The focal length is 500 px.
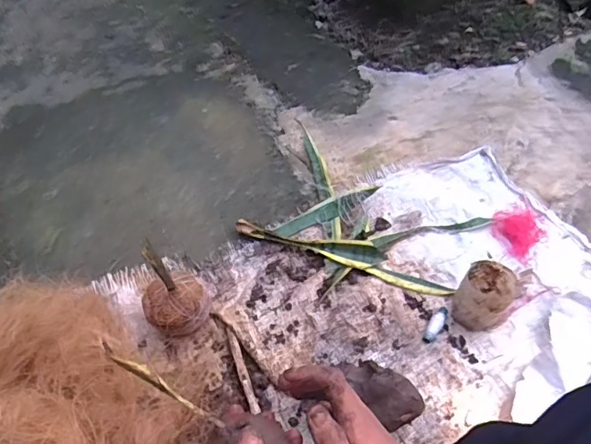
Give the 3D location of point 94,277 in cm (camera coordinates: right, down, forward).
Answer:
(-32.0, 8.9, 79.9)

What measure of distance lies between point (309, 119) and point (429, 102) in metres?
0.25

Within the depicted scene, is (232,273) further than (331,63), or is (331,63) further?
(331,63)

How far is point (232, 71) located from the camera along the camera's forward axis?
3.645 ft

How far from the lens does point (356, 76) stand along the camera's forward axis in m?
1.10

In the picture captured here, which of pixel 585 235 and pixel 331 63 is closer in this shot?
pixel 585 235

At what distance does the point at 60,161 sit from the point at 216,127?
30.9 cm

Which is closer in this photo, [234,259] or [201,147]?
[234,259]

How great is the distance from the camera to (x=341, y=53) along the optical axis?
1150 millimetres

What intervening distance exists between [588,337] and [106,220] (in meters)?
0.79

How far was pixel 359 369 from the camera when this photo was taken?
64.4cm

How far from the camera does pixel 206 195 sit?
91.8cm

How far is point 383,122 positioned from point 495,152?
22.1 cm

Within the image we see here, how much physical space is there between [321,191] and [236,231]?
17.2 centimetres

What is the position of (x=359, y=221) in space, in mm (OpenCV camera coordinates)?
(108, -1, 836)

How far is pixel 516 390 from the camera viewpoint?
0.66 metres

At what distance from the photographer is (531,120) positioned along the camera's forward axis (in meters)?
0.97

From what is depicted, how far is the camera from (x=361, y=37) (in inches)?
46.65

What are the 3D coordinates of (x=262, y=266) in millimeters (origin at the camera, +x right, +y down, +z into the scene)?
(-54, 72, 813)

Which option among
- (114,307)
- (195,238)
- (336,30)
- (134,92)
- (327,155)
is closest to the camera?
(114,307)

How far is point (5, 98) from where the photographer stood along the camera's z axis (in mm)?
1080

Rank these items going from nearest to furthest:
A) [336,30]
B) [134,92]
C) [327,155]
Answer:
[327,155], [134,92], [336,30]

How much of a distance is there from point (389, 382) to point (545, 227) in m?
0.42
